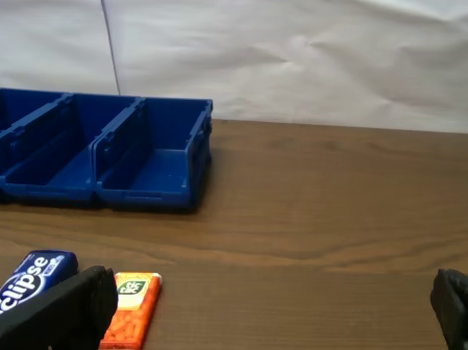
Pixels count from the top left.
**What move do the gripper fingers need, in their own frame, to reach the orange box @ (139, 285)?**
left 113 mm, then down 140 mm, then forward 118 mm

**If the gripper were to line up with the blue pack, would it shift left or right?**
left

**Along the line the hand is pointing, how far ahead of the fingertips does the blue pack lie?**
126 mm

